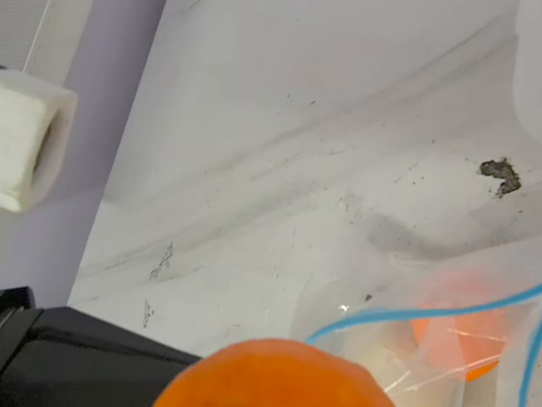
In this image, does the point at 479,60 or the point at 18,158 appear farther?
the point at 479,60

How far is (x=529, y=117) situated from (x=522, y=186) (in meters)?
0.110

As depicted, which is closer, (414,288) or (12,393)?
(12,393)

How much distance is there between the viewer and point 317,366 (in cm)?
8.7

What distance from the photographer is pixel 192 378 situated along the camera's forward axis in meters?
0.088

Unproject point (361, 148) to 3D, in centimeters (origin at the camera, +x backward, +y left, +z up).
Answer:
(-46.3, -7.9, 4.6)

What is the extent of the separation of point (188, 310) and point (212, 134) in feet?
0.603

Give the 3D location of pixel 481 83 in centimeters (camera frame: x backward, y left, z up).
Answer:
(-40.3, -16.0, 8.7)

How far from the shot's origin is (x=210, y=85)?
633 millimetres

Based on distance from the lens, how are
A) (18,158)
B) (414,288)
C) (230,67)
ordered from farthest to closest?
1. (230,67)
2. (414,288)
3. (18,158)

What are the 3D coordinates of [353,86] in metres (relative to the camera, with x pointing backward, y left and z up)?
(-0.485, -0.076, 0.102)

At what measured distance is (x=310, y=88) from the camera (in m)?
0.523

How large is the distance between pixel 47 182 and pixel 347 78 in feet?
1.267

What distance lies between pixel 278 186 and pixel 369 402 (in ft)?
1.419

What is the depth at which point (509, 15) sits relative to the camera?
400mm

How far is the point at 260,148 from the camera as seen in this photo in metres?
0.547

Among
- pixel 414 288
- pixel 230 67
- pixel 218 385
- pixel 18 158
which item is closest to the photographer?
pixel 218 385

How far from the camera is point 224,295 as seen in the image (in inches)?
20.81

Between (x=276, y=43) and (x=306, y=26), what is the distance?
0.134ft

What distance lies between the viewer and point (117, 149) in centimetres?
78.1

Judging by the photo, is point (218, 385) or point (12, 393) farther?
point (12, 393)

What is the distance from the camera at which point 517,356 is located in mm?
341

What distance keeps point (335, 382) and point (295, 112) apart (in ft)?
1.496
